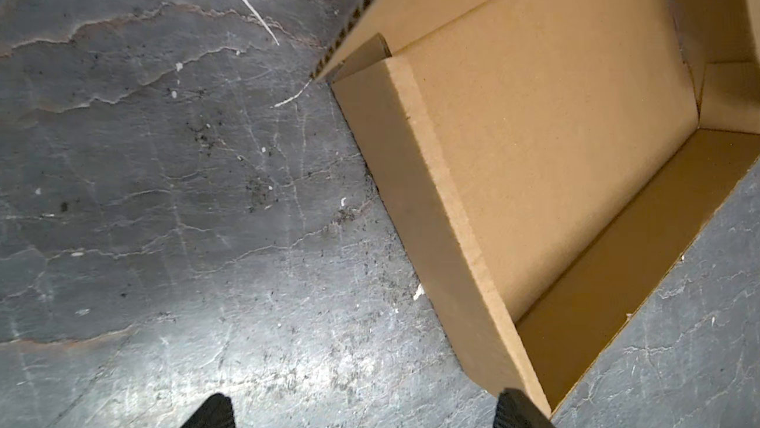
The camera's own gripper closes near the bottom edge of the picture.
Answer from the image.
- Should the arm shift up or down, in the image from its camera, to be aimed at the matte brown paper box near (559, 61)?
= up
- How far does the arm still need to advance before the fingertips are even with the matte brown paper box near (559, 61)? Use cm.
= 18.0
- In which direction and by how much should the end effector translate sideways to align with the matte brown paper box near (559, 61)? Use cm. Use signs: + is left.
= -11.8
